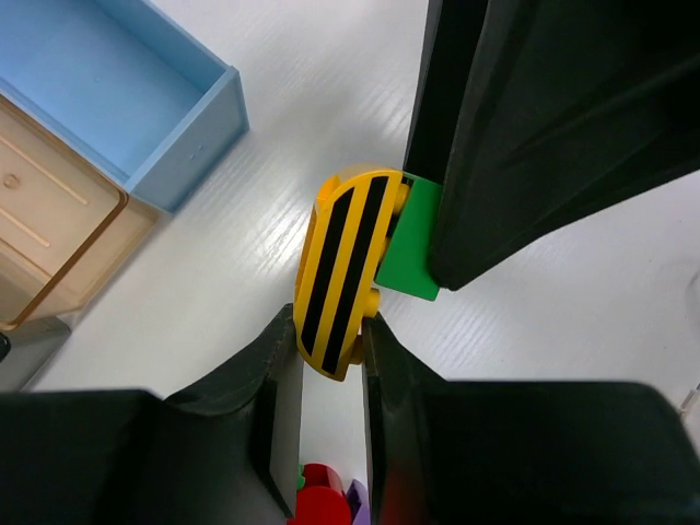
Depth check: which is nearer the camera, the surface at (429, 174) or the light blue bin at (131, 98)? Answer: the surface at (429, 174)
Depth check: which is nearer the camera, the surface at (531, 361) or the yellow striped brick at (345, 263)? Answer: the yellow striped brick at (345, 263)
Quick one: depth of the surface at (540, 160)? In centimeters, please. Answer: 9.8 cm
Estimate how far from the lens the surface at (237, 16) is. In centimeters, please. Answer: 26.9 cm
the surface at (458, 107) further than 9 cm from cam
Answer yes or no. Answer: yes
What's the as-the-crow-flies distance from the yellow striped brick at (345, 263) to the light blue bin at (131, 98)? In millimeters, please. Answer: 213 mm
